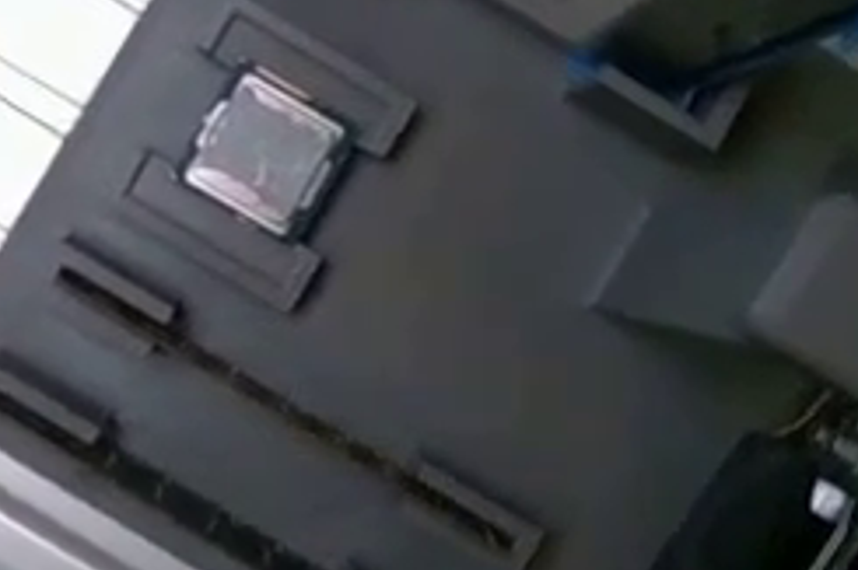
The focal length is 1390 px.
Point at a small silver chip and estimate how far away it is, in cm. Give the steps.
Location: (267, 148)
Opposite edges: (208, 120), (328, 186)
Size in the image = sqrt((328 - 208)**2 + (186 - 120)**2) = 137 px
Real size ~ 3.5 cm
Distance = focal length * real size / size in the image = 1390 * 3.5 / 137 = 35.5 cm
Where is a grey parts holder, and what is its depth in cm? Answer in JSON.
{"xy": [288, 316], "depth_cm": 36.9}
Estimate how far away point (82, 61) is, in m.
0.375
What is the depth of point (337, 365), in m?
0.369
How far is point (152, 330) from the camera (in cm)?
35.8
